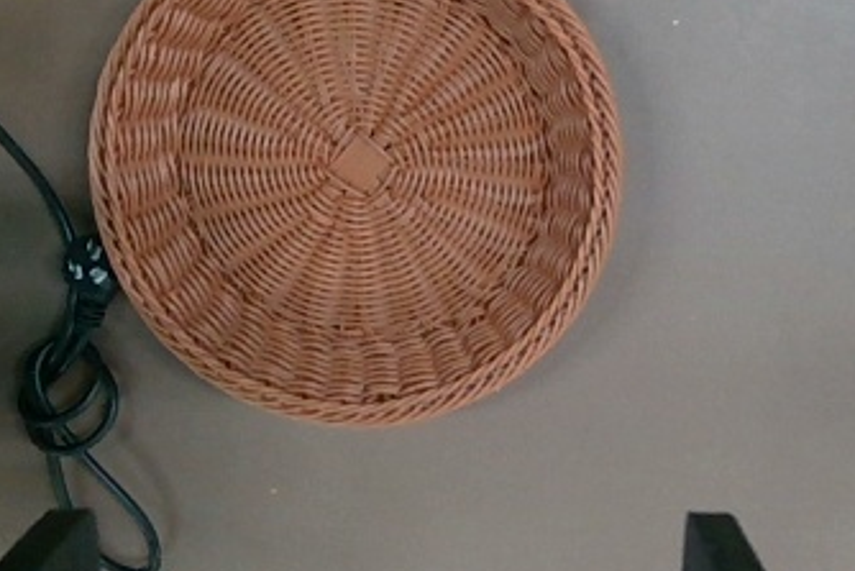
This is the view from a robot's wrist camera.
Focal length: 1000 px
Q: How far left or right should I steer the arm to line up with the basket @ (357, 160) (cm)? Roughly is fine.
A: Left 5 cm
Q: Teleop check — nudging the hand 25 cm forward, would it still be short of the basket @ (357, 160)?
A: Yes
